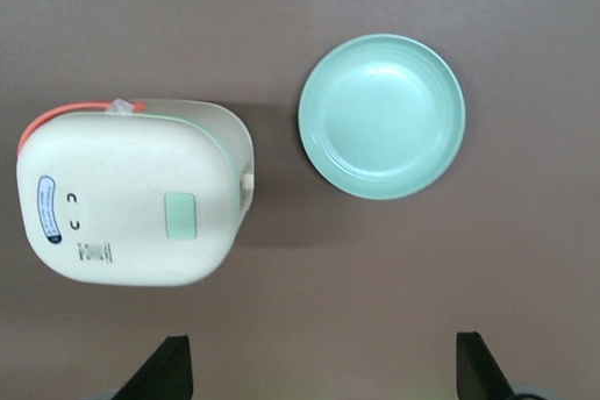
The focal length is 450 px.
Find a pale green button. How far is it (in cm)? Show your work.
Pixel: (179, 202)
Opposite edges: (165, 216), (194, 216)
Size in pixels = 194 − 165 = 29 px
Physical size ≈ 2.5 cm
Distance from the camera = focal length × physical size / size in pixels = 450 × 2.5 / 29 = 38.8 cm
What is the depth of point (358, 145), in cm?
56.4
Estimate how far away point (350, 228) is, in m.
0.603
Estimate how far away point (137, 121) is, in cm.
38.9
